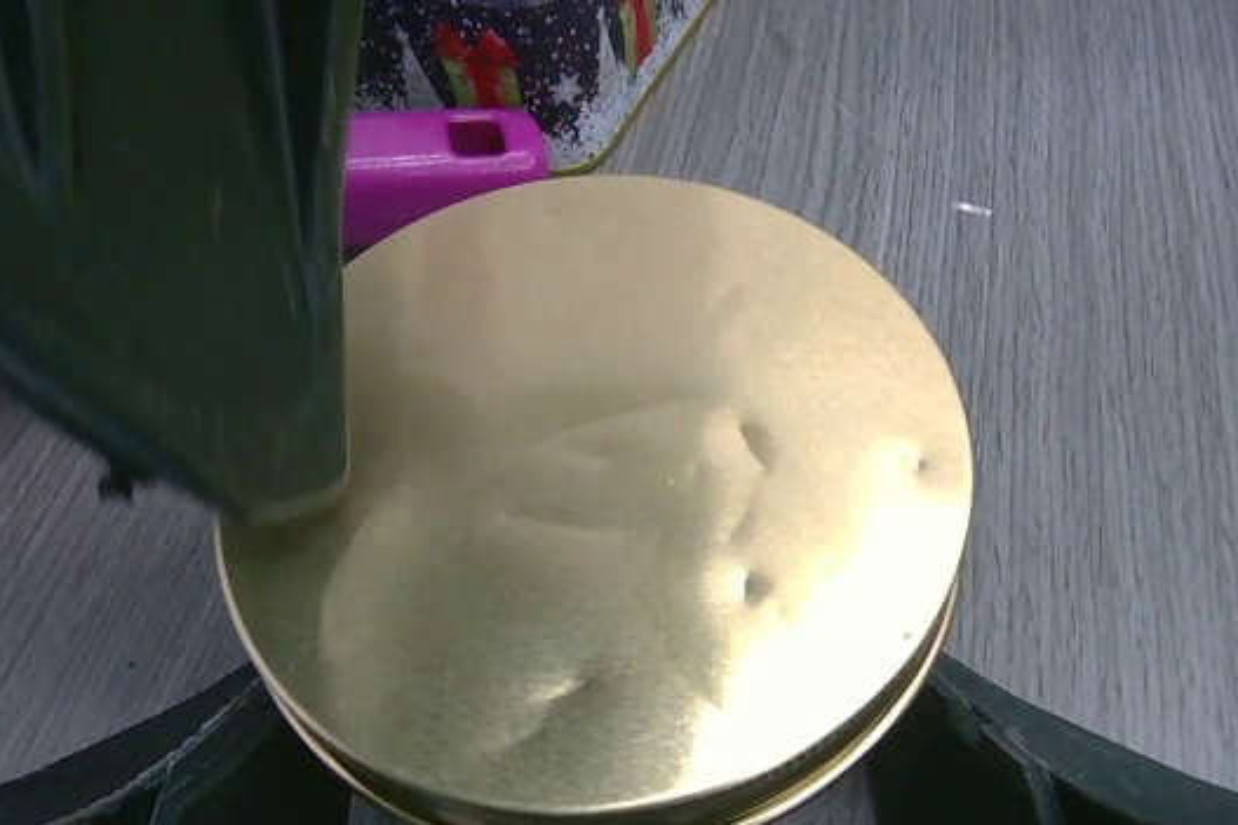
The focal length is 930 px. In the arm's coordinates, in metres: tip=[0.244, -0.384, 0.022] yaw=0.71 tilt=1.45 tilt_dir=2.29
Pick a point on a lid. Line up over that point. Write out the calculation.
Lid: pixel (633, 560)
Going straight down, the gripper lands at: (618, 644)
Error right in the picture ≈ 0.010 m
Error up in the picture ≈ -0.019 m, ignoring height (the point only appears above the landing spot because of the viewpoint)
Picture right, in the arm's axes = (cos(yaw), sin(yaw)) = (cos(0.71), sin(0.71)) = (0.758, 0.652)
Picture up, in the arm's axes = (-sin(yaw), cos(yaw)) = (-0.652, 0.758)
Move = error right × picture right + error up × picture up = 0.010 × (0.758, 0.652) + (-0.019) × (-0.652, 0.758) = (0.020, -0.008) m
New position = tip + move = (0.244, -0.384) + (0.020, -0.008) = (0.264, -0.392) m
Length of the move = √(0.020² + (-0.008)²) = 0.022 m
Lined up before moving (within 0.02 m)? 0.022 ≥ 0.02, so no
